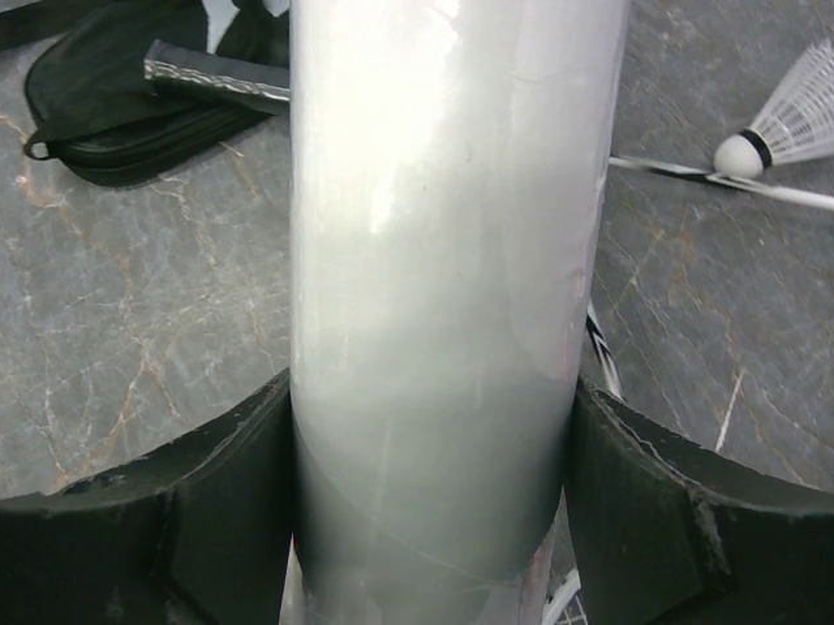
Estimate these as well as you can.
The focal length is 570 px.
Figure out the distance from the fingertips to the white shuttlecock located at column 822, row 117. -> Looks like 0.277 meters.
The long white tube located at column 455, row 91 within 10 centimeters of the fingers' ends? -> yes
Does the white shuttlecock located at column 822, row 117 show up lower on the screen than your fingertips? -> No.
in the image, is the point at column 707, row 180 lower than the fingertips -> No.
